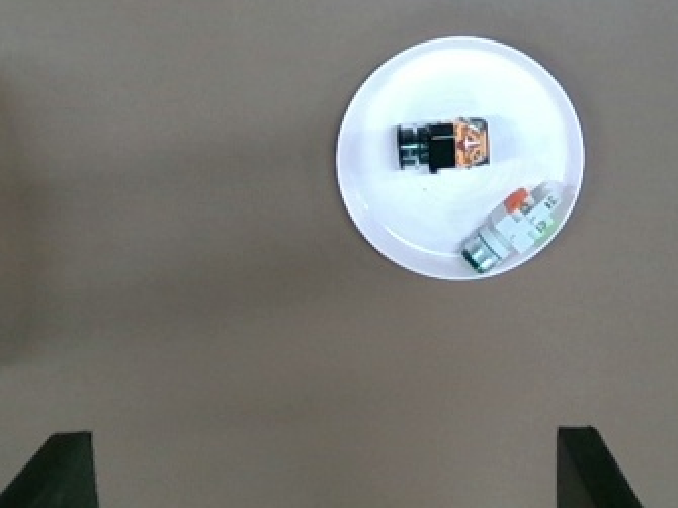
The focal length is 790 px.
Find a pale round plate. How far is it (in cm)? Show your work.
Location: (415, 215)
Edge pixels: (336, 158), (583, 158)
Span in the image = 583 − 336 = 247 px
Physical span ≈ 18.7 cm
Distance = focal length × physical span ÷ span in the image = 790 × 18.7 ÷ 247 = 59.8 cm
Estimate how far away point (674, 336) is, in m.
0.622
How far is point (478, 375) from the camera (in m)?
0.636
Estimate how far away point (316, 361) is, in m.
0.640
